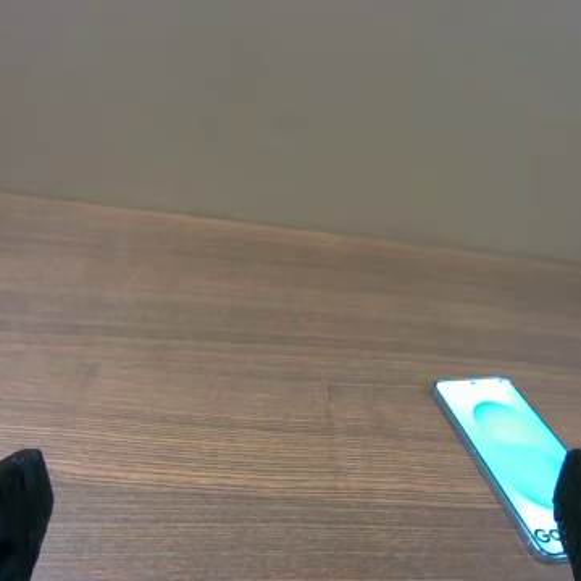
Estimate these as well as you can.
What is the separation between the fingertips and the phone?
Roughly 30.1 cm.

